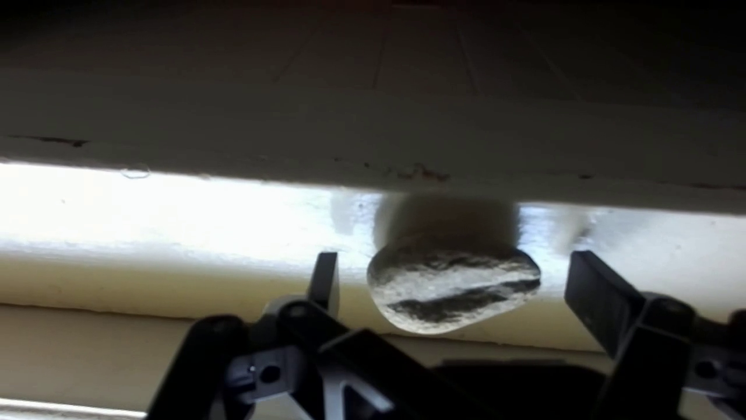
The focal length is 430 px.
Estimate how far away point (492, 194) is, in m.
0.155
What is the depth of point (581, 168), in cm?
16.6
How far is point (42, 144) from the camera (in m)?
0.161
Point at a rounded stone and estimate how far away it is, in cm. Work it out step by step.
Pixel: (449, 279)
Opposite edges: (372, 298), (530, 258)
Apparent span = sqrt((530 - 372)**2 + (298 - 258)**2) = 163 px
True span ~ 5.6 cm
Distance = focal length * true span / apparent span = 430 * 5.6 / 163 = 14.8 cm
